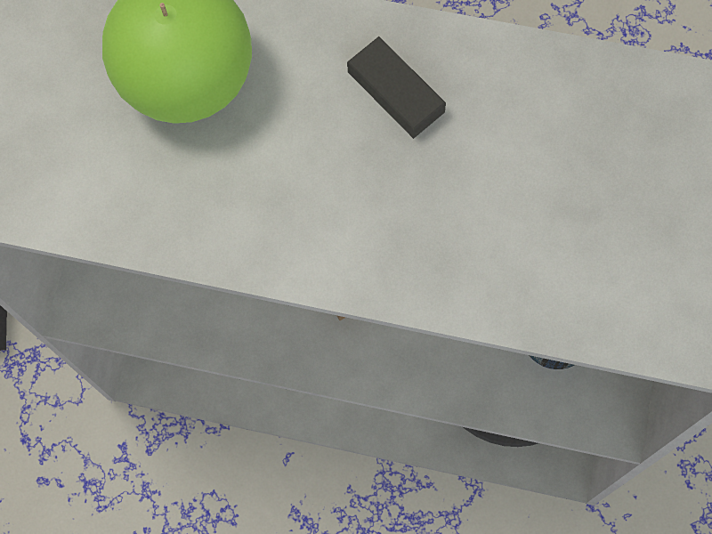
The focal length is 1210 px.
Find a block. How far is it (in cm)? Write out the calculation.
Pixel: (396, 87)
Opposite edges: (361, 52), (432, 123)
Apparent size = sqrt((432 - 361)^2 + (123 - 52)^2) = 100 px
Real size ≈ 5.9 cm
Depth = focal length * real size / apparent size = 1210 * 5.9 / 100 = 71.4 cm
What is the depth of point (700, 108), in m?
0.706
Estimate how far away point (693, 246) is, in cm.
68.1
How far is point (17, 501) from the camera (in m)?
1.167
